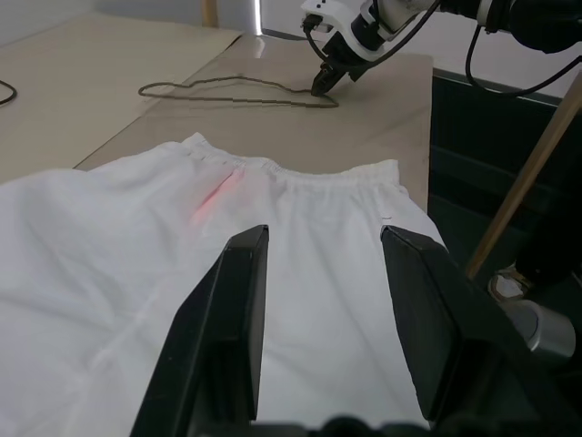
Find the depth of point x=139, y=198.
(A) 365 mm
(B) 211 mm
A
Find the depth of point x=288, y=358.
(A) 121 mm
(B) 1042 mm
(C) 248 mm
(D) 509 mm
C
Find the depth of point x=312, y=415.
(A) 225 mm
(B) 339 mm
A
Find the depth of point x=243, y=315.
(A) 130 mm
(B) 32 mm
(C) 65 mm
C
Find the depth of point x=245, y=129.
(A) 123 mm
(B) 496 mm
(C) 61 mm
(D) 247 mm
B
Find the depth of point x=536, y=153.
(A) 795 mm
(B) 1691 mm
A
